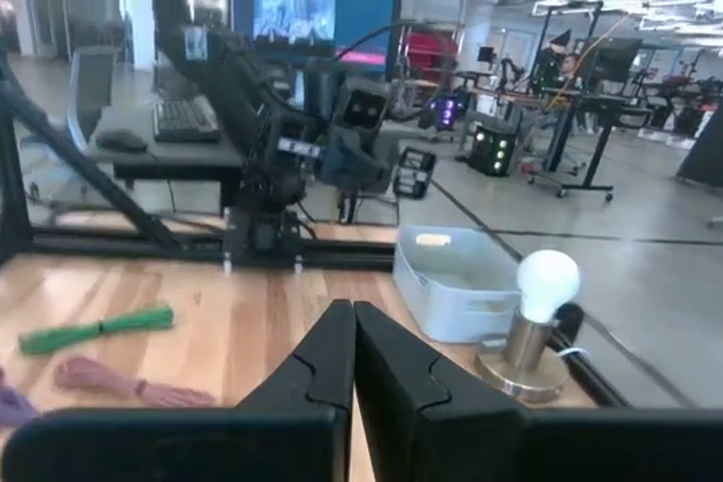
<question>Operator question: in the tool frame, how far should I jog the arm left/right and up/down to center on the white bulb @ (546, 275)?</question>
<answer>right by 228 mm, then down by 130 mm</answer>
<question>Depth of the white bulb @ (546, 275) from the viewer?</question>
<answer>about 442 mm</answer>
